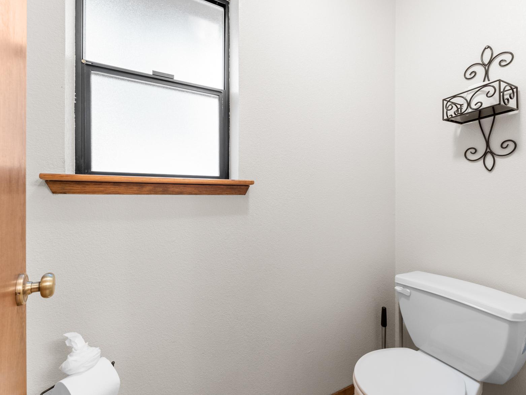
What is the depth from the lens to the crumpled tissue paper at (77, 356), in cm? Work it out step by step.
Edges: (76, 332), (76, 374)
True span across the view ≈ 12.1 cm
Apparent span = 374 - 332 = 42 px
Focal length ≈ 280 px
Depth = focal length · true span / apparent span = 280 · 12.1 / 42 = 80.7 cm
